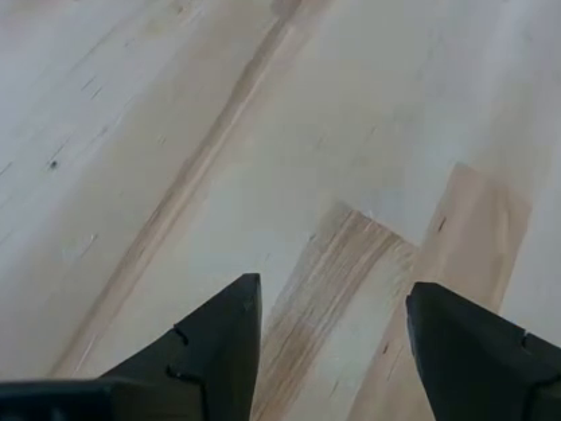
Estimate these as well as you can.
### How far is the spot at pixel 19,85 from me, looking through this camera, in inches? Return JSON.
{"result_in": 6.7}

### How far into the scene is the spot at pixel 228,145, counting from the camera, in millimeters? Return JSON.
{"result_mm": 179}

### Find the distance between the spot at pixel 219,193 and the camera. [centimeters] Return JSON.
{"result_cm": 17.3}

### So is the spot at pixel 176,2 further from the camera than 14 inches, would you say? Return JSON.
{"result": false}

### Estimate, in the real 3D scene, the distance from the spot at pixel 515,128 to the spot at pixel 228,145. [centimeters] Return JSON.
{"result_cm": 14.2}

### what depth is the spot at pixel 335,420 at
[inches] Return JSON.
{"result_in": 6.2}

